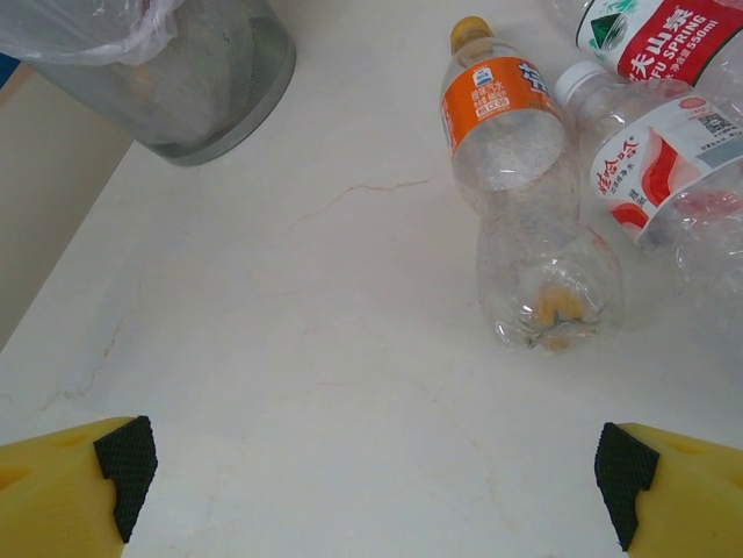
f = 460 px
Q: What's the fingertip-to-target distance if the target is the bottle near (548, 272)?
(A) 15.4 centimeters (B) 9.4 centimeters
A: A
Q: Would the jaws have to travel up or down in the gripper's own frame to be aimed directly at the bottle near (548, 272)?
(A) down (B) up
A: A
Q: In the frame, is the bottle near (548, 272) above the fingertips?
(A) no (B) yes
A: B
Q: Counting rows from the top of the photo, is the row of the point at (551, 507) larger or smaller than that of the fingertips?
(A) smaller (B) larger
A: B
